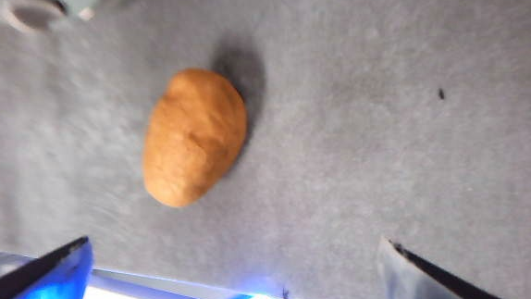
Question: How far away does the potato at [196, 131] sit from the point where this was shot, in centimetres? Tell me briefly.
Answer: The depth is 25.2 cm.

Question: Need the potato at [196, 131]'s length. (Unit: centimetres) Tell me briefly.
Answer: My estimate is 9.0 cm.

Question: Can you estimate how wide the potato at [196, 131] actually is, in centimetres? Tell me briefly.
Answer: 6.1 cm or so.

